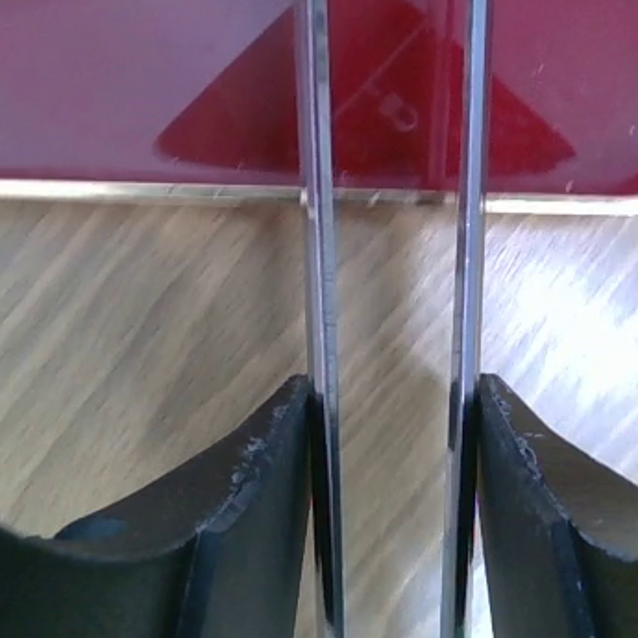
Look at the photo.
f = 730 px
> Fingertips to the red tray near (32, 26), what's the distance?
4.6 inches.
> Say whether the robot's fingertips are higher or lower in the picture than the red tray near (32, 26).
Lower.
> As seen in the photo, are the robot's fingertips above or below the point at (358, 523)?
Above.
